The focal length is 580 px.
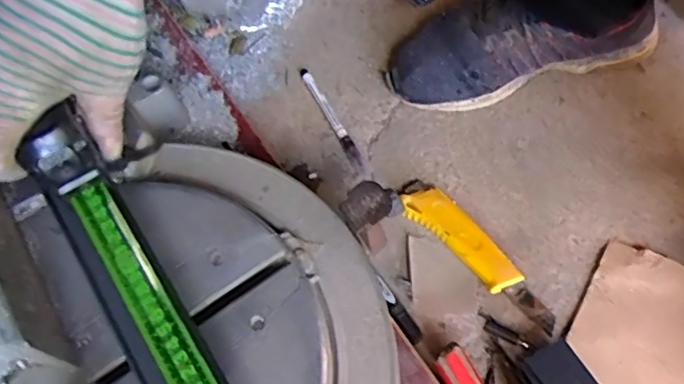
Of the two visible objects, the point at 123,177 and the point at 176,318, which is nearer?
the point at 176,318

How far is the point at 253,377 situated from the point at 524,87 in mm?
396

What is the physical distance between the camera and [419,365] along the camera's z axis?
0.45 metres

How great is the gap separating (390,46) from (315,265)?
0.999 ft

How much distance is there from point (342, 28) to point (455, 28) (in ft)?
0.45

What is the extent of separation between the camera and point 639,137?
1.839 ft

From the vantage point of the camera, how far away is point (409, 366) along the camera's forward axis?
0.45 metres

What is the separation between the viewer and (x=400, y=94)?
1.922 ft

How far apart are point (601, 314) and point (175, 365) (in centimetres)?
34.1

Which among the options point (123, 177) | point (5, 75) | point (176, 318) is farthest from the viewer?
point (123, 177)

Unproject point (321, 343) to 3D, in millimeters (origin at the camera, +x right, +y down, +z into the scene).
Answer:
(-13, 101, 392)

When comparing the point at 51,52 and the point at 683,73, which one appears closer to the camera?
the point at 51,52

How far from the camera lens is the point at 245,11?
0.64m

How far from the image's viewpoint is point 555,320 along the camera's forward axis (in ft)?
1.57

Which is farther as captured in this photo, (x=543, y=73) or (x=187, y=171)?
(x=543, y=73)

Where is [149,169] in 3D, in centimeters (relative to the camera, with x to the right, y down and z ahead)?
(-15.2, -1.8, 47.1)

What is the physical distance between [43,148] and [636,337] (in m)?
0.46

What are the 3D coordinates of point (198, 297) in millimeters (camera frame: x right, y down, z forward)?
(-98, 72, 411)

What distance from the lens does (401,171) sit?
562 mm

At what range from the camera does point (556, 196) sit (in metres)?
0.54

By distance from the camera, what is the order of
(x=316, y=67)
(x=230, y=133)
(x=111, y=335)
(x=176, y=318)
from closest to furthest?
(x=176, y=318), (x=111, y=335), (x=230, y=133), (x=316, y=67)

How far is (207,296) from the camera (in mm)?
411

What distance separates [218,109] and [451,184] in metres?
0.24
